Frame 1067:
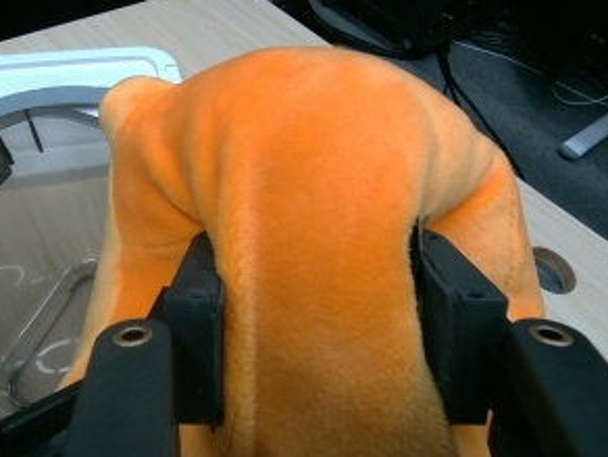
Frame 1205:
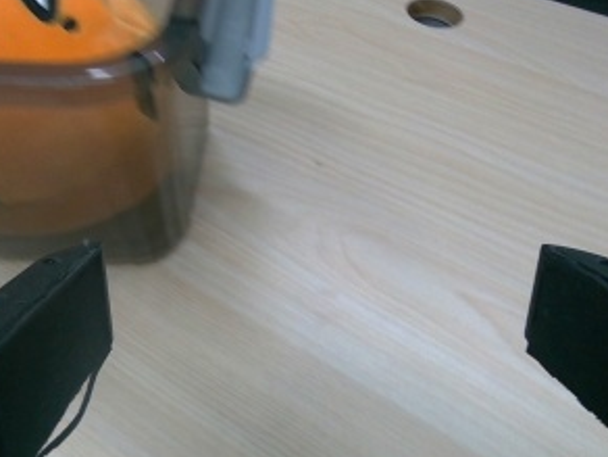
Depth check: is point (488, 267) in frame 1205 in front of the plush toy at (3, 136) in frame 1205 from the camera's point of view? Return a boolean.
False
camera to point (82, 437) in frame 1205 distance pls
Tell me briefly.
I'd estimate 18.8 centimetres.
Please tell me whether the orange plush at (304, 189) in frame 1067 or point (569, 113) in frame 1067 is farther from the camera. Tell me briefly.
Point (569, 113) in frame 1067 is deeper.
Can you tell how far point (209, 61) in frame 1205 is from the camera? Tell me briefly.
Close to 16.2 centimetres.
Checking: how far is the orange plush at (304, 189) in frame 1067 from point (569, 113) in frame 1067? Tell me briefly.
The distance is about 199.5 centimetres.
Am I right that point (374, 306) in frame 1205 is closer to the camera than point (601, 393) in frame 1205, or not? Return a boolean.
False
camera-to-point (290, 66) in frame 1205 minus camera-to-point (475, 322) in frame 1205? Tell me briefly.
10.6 centimetres farther.
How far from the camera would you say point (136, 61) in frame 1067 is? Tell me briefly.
I'd say 48.2 centimetres.
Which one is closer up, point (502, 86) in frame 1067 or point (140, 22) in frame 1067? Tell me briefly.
Point (140, 22) in frame 1067 is in front.
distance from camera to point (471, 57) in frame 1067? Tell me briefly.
Roughly 187.4 centimetres.
